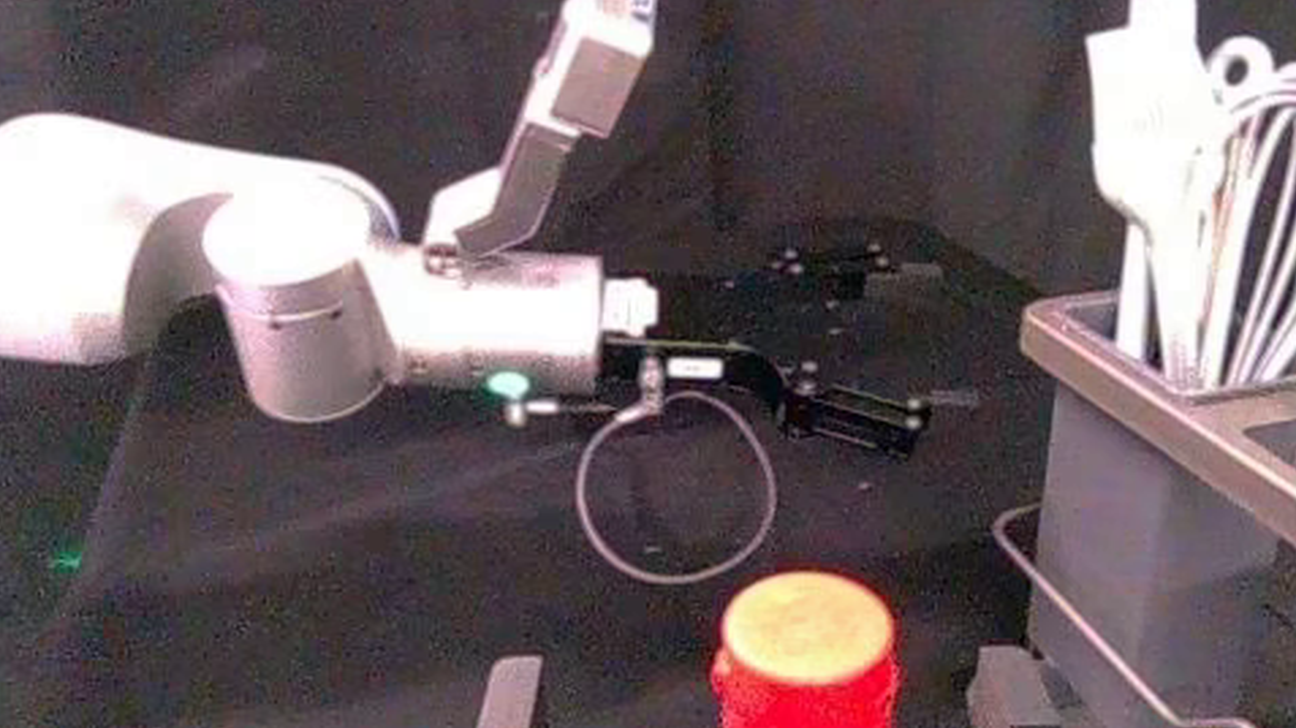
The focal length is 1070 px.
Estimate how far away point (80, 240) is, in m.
0.395
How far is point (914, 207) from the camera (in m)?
0.937
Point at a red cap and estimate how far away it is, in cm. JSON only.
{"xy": [808, 677], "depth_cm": 16.9}
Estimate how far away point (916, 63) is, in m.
0.880
